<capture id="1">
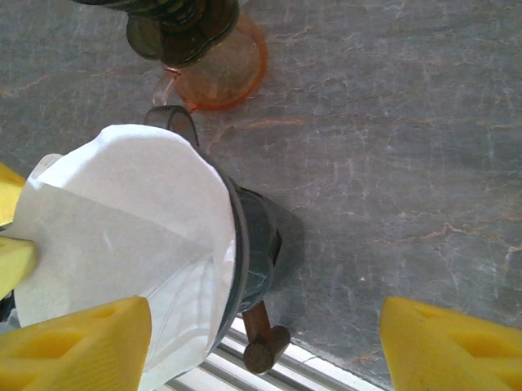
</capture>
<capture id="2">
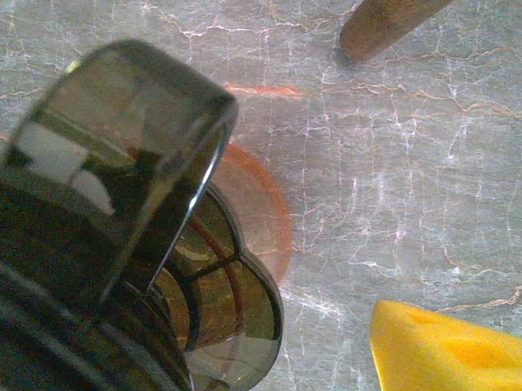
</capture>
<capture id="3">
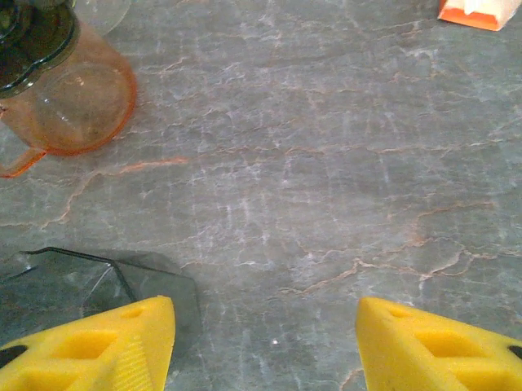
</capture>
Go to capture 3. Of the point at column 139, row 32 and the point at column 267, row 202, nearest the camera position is the point at column 267, row 202.
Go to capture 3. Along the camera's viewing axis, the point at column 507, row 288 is 0.224 m out.
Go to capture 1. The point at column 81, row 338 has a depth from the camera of 0.068 m.
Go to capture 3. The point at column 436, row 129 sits 0.257 m from the camera.
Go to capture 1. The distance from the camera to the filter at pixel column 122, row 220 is 0.146 m.
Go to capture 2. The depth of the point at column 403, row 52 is 0.169 m.
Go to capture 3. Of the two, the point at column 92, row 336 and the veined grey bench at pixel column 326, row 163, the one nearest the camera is the point at column 92, row 336.
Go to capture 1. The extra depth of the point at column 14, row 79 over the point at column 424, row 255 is 0.149 m.
